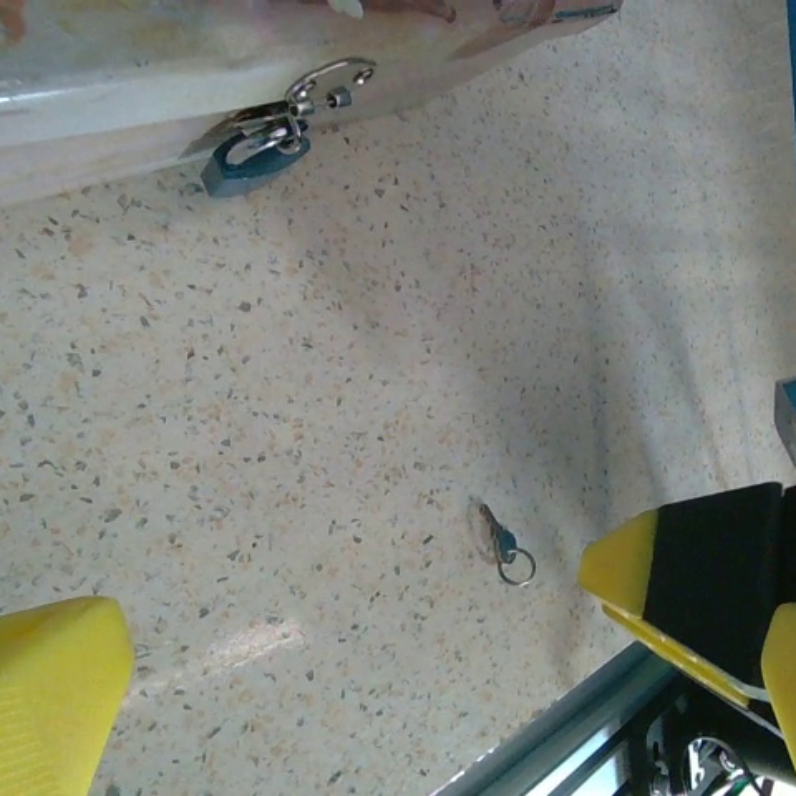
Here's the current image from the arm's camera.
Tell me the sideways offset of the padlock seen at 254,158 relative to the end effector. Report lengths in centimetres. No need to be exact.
left: 5
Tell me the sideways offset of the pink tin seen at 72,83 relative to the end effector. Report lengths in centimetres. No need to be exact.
left: 5
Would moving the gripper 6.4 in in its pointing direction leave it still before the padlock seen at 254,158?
no
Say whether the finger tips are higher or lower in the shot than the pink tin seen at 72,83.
lower
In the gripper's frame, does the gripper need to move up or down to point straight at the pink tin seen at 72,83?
up
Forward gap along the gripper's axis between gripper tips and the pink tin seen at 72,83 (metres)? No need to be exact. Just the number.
0.03
